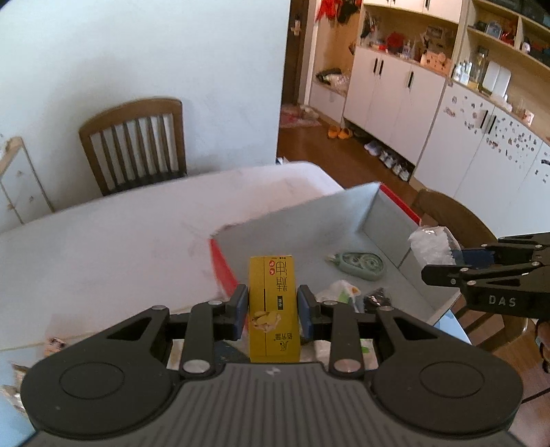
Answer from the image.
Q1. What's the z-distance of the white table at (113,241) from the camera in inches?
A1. approximately 15.7 inches

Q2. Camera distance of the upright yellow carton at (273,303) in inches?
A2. approximately 5.8 inches

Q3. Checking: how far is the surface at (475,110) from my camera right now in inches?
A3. approximately 46.7 inches

